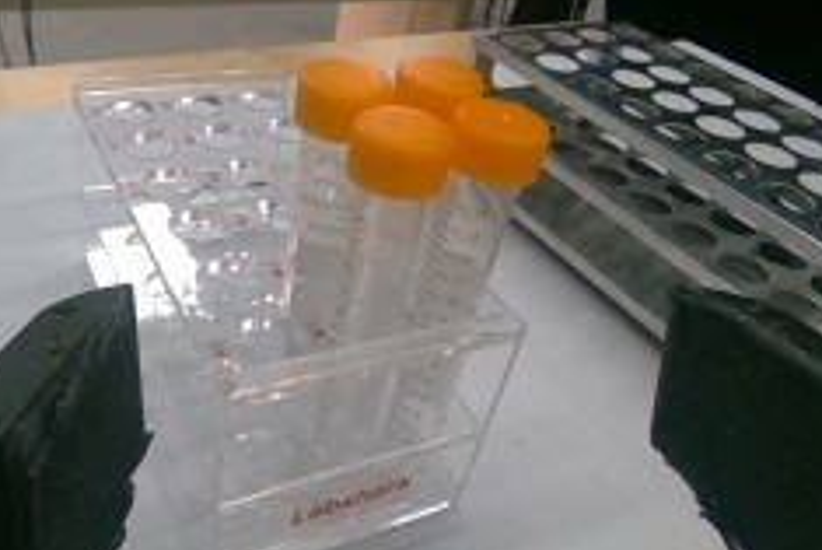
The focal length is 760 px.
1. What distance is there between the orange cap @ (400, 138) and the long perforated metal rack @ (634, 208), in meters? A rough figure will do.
0.19 meters
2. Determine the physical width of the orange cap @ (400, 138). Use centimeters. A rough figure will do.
2 centimeters
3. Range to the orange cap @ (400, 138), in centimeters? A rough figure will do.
15 centimeters
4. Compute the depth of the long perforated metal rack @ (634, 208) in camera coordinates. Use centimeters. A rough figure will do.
30 centimeters
